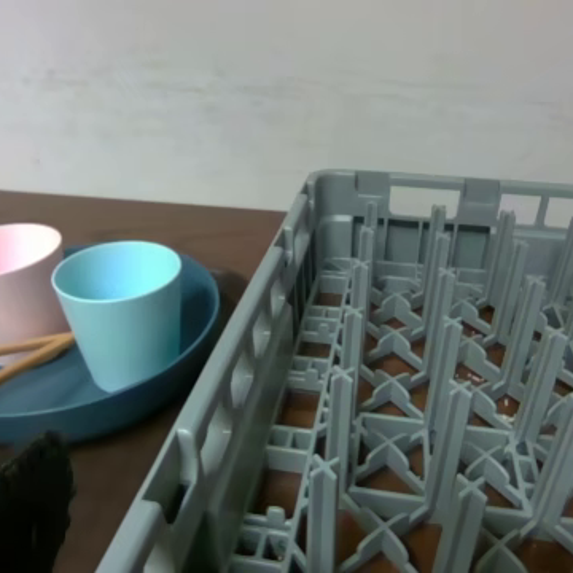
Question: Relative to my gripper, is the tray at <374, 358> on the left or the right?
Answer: The tray at <374, 358>? right.

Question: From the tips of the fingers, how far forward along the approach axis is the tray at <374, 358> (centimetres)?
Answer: About 24.7 cm along the axis.

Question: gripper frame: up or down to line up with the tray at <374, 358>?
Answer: You'd move down.

